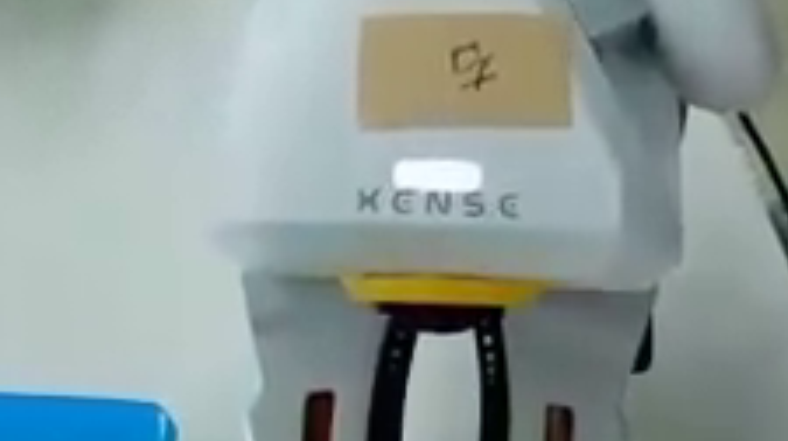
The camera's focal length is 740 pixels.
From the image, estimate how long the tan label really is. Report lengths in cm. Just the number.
2.7
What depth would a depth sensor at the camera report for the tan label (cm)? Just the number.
8.9
